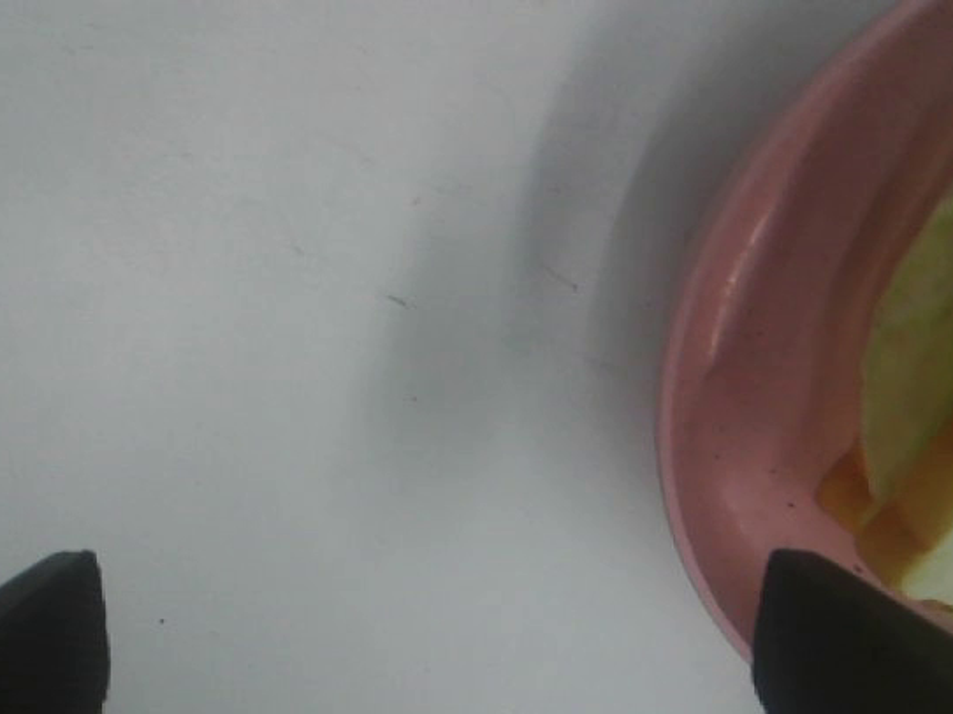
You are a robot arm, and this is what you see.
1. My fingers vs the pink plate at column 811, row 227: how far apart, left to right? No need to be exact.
9 centimetres to the right.
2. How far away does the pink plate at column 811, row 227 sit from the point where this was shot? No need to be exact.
21 centimetres.
